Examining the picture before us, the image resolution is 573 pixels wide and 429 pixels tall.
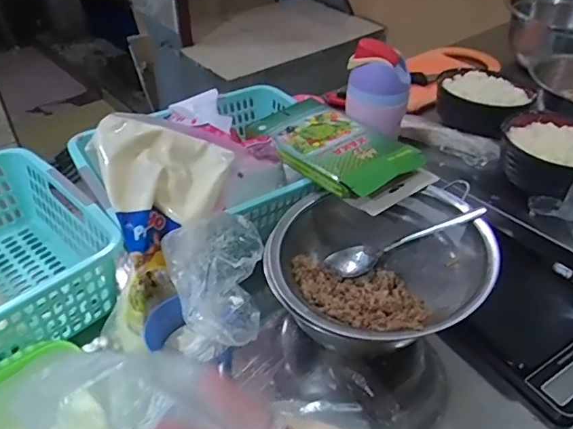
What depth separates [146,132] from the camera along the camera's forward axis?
438mm

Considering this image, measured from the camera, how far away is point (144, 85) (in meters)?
1.974

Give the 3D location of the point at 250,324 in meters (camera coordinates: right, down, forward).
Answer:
(-0.030, 0.092, 0.417)

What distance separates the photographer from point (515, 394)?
47.7 centimetres

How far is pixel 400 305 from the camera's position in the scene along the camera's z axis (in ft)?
1.499

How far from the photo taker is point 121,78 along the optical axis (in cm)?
210.2

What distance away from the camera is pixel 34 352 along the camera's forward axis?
459 mm

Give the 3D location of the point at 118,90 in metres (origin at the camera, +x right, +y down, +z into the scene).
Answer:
(-0.728, -0.540, 2.143)

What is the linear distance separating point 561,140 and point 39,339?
0.640m

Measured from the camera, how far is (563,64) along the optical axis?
0.759m

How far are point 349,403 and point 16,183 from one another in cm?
46.6

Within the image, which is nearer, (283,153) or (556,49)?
(283,153)

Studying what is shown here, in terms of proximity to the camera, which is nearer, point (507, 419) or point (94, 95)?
point (507, 419)

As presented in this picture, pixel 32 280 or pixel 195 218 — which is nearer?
pixel 195 218

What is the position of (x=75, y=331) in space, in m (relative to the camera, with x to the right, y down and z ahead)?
(-0.213, 0.118, 0.506)

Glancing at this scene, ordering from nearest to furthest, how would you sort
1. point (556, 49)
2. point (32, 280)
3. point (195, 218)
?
1. point (195, 218)
2. point (32, 280)
3. point (556, 49)

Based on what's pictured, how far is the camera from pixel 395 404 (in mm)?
464

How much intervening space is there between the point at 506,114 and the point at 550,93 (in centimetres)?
11.4

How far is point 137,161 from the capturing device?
434 millimetres

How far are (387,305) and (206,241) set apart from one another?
17.7 cm

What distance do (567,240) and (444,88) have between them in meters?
0.283

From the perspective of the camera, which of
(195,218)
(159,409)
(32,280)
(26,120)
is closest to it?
(159,409)

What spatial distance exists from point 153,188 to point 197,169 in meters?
0.049
